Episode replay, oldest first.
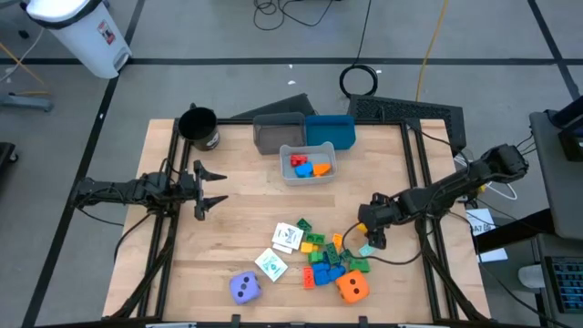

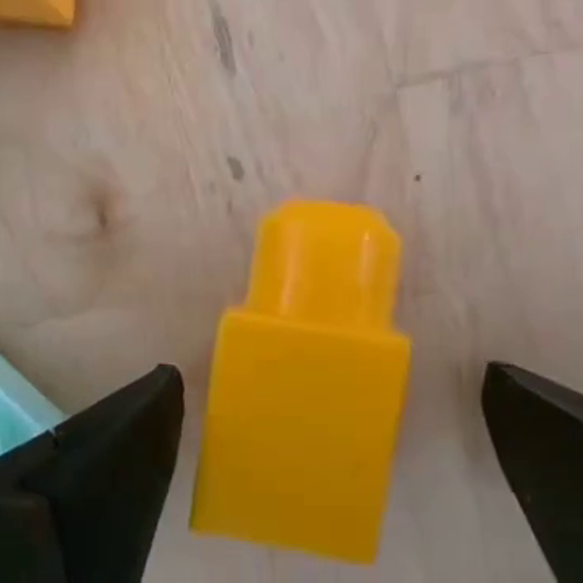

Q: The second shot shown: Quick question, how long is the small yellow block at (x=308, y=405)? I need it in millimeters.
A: 56 mm
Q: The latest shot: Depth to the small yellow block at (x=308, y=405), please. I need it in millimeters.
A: 82 mm
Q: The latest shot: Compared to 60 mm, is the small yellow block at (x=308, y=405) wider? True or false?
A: false
